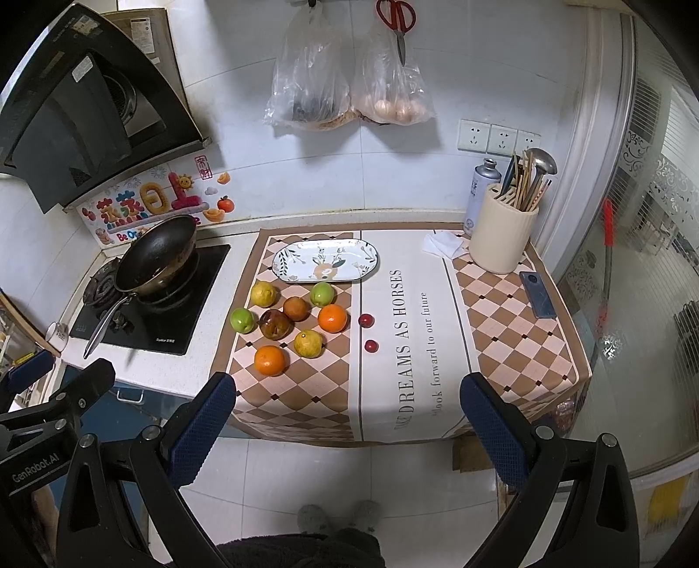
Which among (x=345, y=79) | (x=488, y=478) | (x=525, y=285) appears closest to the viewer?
(x=345, y=79)

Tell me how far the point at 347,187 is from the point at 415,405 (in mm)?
601

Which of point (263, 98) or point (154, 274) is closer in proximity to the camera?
point (263, 98)

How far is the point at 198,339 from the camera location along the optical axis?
59.4 centimetres

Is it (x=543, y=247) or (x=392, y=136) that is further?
(x=543, y=247)

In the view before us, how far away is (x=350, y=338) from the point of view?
56.9 cm

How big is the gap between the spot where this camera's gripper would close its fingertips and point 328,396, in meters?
0.39

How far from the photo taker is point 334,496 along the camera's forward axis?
0.94 meters

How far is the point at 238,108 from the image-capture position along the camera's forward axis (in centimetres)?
53.1

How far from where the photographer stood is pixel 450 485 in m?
0.93

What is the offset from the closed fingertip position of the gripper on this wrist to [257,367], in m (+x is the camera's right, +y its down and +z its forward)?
(-0.178, 0.103, 0.374)

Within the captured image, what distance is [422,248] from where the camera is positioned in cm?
73.0

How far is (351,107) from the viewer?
0.51 metres

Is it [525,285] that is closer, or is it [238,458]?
[525,285]

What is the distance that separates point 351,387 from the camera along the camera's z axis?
498 millimetres

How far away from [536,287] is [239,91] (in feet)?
3.05

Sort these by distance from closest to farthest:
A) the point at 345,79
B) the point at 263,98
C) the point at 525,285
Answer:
the point at 345,79
the point at 263,98
the point at 525,285

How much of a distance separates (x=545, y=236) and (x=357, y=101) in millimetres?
678

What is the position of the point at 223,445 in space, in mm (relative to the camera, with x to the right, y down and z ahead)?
(-625, 745, 1107)

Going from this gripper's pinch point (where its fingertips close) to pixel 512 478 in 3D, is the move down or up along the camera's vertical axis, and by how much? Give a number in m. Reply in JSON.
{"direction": "down", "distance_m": 0.022}

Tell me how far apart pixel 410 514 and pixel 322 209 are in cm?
126.2

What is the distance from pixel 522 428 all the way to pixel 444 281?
61.4 cm

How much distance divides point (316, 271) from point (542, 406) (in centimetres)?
70.9

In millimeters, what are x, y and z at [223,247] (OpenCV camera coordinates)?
(-407, -162, 813)

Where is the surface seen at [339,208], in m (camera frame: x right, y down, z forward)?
(-0.024, -0.271, 0.796)

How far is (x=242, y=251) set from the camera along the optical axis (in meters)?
0.79

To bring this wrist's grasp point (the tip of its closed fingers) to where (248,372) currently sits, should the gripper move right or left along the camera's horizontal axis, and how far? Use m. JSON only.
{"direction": "left", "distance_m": 0.210}
